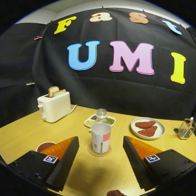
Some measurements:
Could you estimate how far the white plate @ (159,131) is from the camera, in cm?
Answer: 37.7 cm
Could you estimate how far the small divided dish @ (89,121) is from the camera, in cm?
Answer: 49.6 cm
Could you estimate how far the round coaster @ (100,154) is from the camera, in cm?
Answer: 25.9 cm
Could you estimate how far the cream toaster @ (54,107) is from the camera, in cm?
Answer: 46.0 cm
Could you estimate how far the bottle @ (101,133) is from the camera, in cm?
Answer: 22.5 cm
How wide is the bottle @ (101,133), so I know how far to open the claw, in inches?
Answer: 2.1 in
